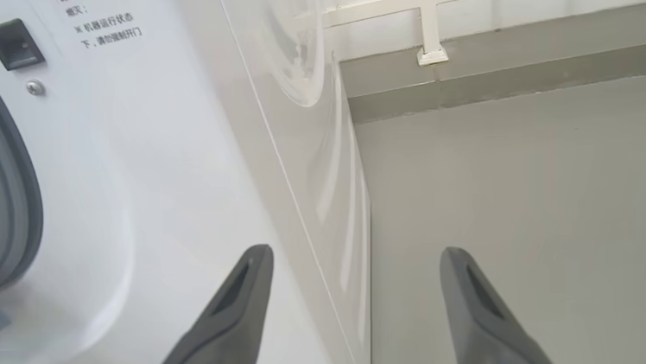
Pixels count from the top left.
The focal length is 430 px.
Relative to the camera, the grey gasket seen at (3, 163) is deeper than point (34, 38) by 2 inches.
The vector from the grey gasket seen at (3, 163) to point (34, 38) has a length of 4 inches.
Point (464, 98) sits 38 inches from the camera.
